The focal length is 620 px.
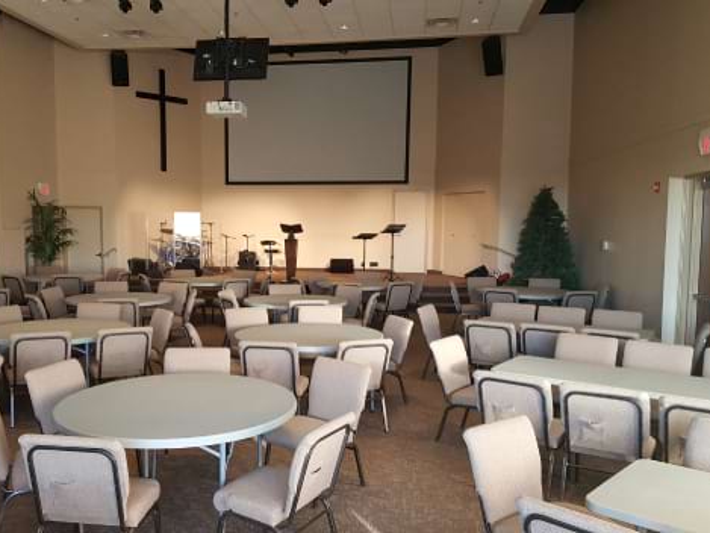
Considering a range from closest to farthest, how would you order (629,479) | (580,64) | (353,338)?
(629,479) < (353,338) < (580,64)

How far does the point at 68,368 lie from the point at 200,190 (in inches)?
531

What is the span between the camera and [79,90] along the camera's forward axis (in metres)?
12.7

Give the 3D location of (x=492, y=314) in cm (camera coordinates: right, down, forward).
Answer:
(145, 51, 674)

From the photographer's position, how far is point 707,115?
22.5 ft

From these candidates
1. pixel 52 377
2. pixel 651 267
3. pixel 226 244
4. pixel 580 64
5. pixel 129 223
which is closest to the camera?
pixel 52 377

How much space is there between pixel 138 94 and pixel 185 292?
7468 millimetres

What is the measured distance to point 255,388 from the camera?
3630 millimetres

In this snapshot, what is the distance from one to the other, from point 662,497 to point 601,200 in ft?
28.8

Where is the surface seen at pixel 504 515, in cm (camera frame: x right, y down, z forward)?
(64, 107, 274)

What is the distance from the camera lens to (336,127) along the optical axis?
1609 centimetres

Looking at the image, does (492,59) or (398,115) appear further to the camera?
(398,115)

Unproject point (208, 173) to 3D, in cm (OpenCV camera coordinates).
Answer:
(-398, -252, 1661)

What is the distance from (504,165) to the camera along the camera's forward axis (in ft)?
41.7

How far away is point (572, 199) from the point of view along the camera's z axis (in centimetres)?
1210

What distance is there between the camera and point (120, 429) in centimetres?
285

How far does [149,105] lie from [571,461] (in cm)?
1262

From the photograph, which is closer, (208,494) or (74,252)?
(208,494)

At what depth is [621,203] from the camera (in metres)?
9.52

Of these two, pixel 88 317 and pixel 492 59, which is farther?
pixel 492 59

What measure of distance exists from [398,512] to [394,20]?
26.7 ft

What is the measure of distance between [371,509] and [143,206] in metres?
11.9

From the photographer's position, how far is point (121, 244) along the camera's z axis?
530 inches
